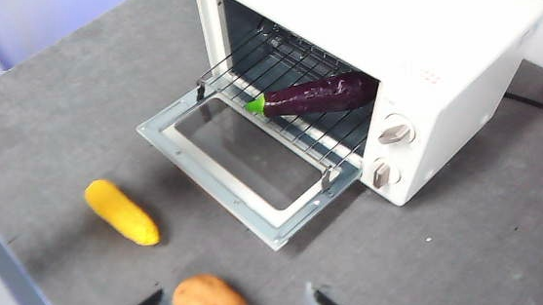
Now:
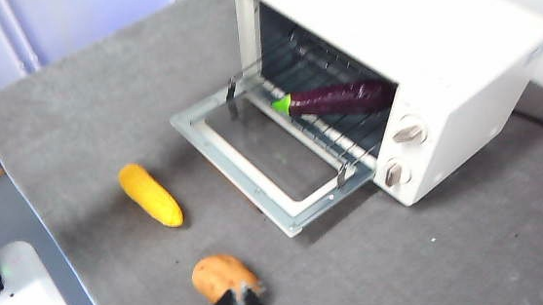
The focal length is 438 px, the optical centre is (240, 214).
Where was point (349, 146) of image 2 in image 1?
[333, 146]
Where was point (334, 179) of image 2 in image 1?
[319, 183]
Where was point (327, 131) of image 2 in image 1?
[307, 130]
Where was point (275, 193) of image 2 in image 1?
[256, 202]
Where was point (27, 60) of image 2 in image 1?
out of view
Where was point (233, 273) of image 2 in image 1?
[216, 296]
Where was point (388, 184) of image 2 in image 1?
[376, 186]
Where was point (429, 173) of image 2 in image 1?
[420, 172]
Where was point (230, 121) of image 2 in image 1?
[203, 124]
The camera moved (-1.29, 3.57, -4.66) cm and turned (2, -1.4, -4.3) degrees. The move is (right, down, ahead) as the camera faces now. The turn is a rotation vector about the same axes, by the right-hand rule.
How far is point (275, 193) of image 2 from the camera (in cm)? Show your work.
Match in image 1: (256, 202)
Lens distortion: small
Corrected for the turn = (256, 202) rotated by (-2, 1.4, 4.3) degrees = (267, 219)
Disparity in y = 219 - 193 = 26 px
Pixels from centre = 219 - 214 = 5 px
Depth = (focal length * move down - pixels from centre * move ahead) / disparity = (438 * 3.57 - 5 * (-4.66)) / 26 = (1563.66 - (-23.3)) / 26 = 1586.96 / 26 = 61.0 cm
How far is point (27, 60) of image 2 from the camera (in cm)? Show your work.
Match in image 1: out of view, so can't triangulate
Estimated depth ~ 145.7 cm
